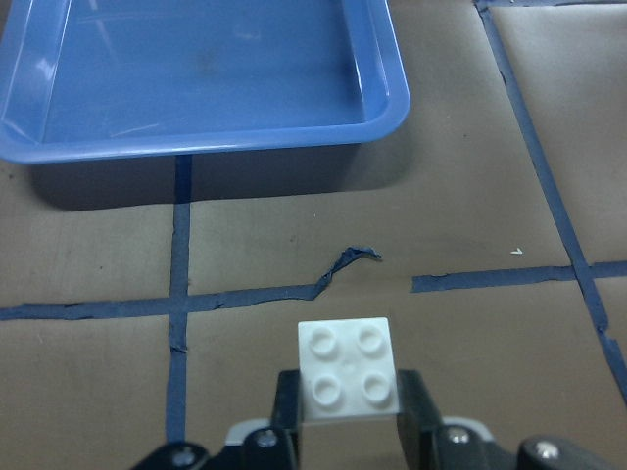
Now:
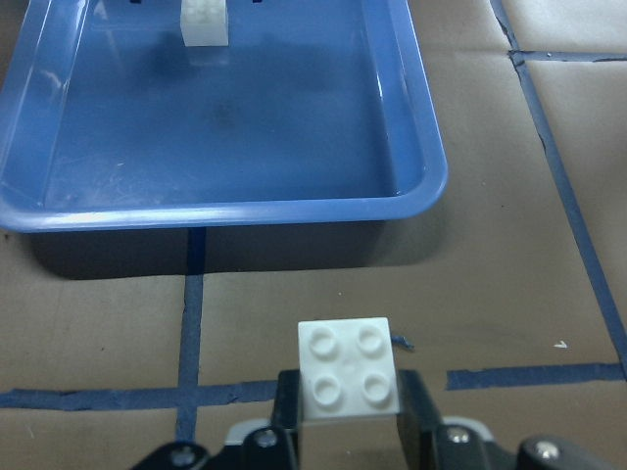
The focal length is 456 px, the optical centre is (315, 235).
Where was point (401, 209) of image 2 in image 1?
[366, 132]
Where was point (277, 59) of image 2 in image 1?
[254, 12]
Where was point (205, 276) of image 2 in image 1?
[191, 204]
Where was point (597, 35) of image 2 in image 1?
out of view
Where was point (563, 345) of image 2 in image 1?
[519, 251]
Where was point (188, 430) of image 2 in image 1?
[180, 331]
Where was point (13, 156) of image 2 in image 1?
[12, 101]
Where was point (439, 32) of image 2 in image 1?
out of view
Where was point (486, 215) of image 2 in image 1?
[450, 144]
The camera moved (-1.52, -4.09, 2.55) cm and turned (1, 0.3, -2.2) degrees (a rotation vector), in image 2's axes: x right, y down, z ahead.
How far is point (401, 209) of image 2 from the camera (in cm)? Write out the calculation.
Match in image 1: (366, 132)
Lens distortion: small
Corrected for the turn = (366, 132) rotated by (-1, -0.3, 2.2) degrees = (367, 142)
Disparity in y = 142 − 209 = -67 px
Pixels from centre = 142 − 235 = -93 px
Depth = (focal length × move down − pixels from centre × move ahead) / disparity = (456 × (-4.09) − (-93) × 2.55) / (-67) = (-1865.04 − (-237.15)) / (-67) = -1627.89 / (-67) = 24.3 cm
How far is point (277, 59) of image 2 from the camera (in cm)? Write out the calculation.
Match in image 1: (254, 12)
Lens distortion: small
Corrected for the turn = (254, 12) rotated by (-1, -0.3, 2.2) degrees = (260, 19)
Disparity in y = 19 − 59 = -40 px
Pixels from centre = 19 − 235 = -216 px
Depth = (focal length × move down − pixels from centre × move ahead) / disparity = (456 × (-4.09) − (-216) × 2.55) / (-40) = (-1865.04 − (-550.8)) / (-40) = -1314.24 / (-40) = 32.9 cm
